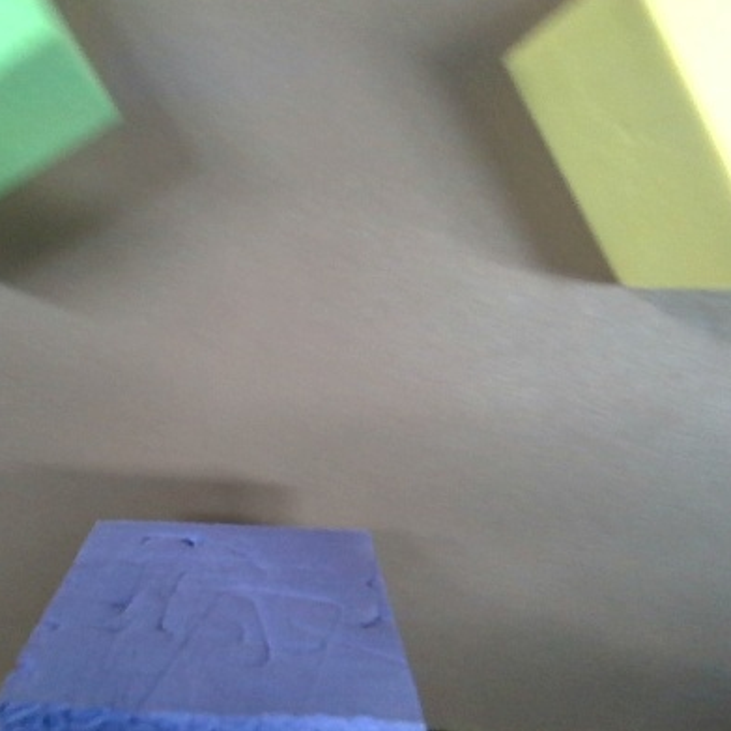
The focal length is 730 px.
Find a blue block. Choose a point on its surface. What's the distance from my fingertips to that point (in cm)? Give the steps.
Where the fingertips would meet: at (227, 699), depth ≈ 16.4 cm
Blue block: at (206, 705), depth ≈ 9.6 cm
Ahead = object depth − fingertip depth = 9.6 − 16.4 = -6.8 cm
Right of the fingertips ≈ 0.1 cm
Down from the fingertips ≈ -2.5 cm
Straight-line distance = √(ahead² + right² + down²) = √((-6.8)² + 0.1² + (-2.5)²) = 7.2 cm
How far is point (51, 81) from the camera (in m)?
0.13
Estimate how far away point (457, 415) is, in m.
0.19
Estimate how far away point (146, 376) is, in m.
0.18
